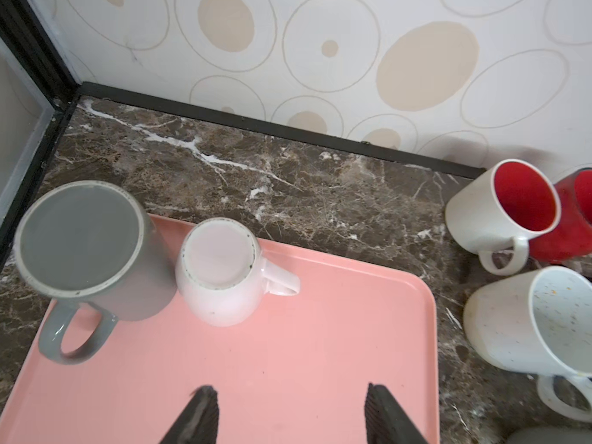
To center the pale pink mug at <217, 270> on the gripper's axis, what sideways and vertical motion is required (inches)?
Go 2.0 inches left and 0.9 inches down.
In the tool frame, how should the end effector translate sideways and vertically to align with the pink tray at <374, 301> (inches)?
Shift 3.8 inches right and 4.6 inches down.
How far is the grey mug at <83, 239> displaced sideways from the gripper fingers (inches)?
From here, 5.3 inches left.
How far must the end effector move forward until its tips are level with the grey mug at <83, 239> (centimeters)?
The grey mug at <83, 239> is 10.9 centimeters ahead.
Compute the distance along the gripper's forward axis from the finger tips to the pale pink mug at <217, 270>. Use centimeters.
That'd be 11.3 centimeters.
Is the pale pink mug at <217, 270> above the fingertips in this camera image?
Yes.
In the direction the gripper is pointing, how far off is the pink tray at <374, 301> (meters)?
It's 0.198 meters.
